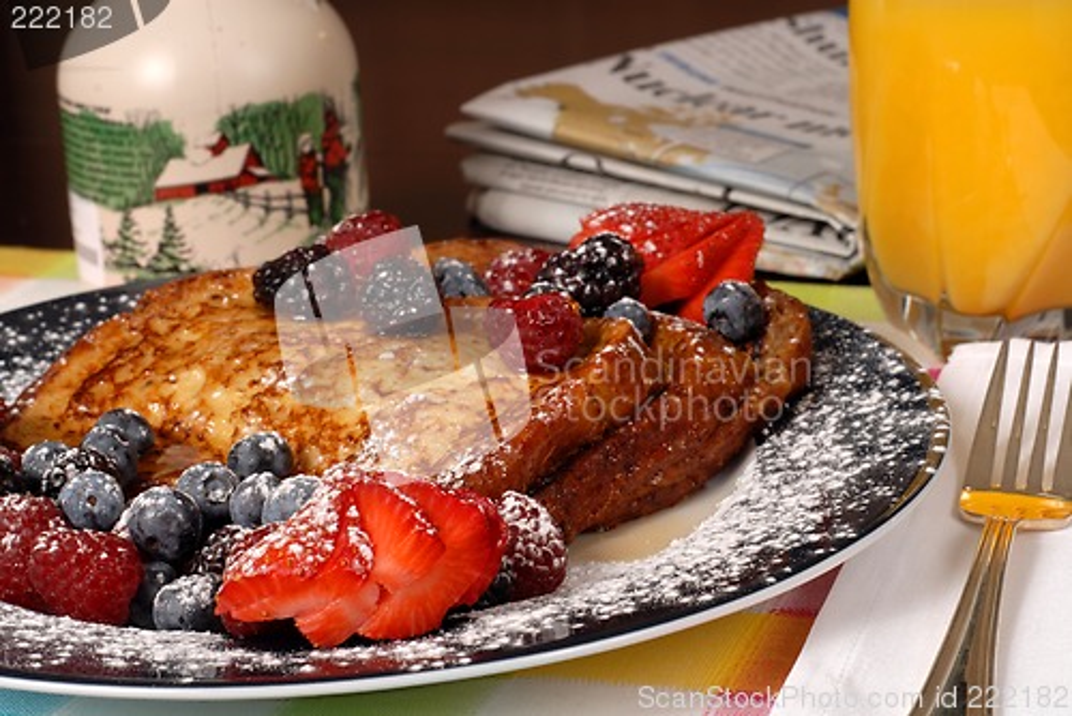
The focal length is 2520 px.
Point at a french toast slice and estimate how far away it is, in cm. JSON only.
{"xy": [685, 419], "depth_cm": 63.8}
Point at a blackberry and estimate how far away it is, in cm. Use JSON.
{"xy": [594, 273], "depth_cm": 66.9}
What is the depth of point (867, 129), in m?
0.776
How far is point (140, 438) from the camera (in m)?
0.632
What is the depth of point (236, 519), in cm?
58.9
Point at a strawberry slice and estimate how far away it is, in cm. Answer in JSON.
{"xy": [652, 228], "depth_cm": 69.9}
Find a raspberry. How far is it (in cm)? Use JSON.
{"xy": [86, 575], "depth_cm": 56.1}
